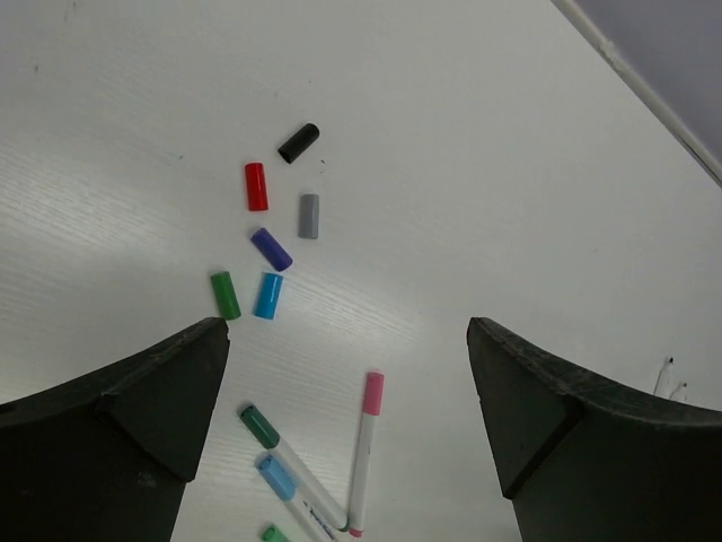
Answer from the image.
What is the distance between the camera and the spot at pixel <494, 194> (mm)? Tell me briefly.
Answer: Relative to the camera, the spot at pixel <494, 194> sits at a depth of 395 mm.
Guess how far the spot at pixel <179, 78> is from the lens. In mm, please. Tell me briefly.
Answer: The distance from the camera to the spot at pixel <179, 78> is 268 mm.
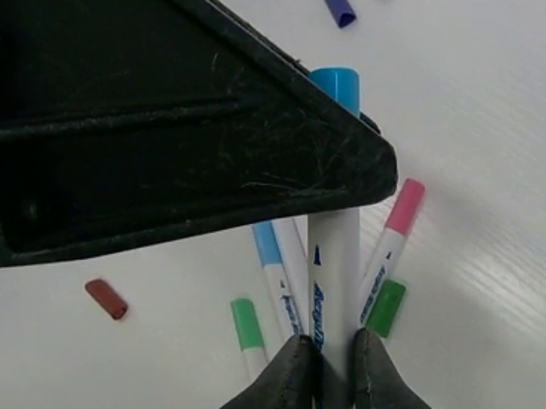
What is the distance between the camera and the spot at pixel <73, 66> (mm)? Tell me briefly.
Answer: Relative to the camera, the spot at pixel <73, 66> sits at a depth of 115 mm.
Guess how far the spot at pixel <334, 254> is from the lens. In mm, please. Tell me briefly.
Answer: The distance from the camera to the spot at pixel <334, 254> is 139 mm.
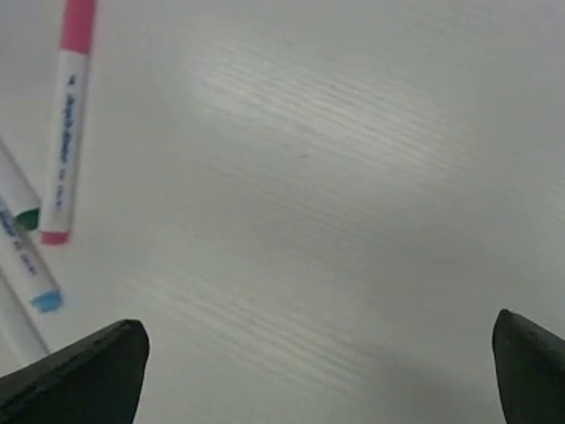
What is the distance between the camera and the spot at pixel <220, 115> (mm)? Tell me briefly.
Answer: Relative to the camera, the spot at pixel <220, 115> sits at a depth of 280 mm.
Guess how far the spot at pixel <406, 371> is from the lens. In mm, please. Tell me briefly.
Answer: The distance from the camera to the spot at pixel <406, 371> is 249 mm.
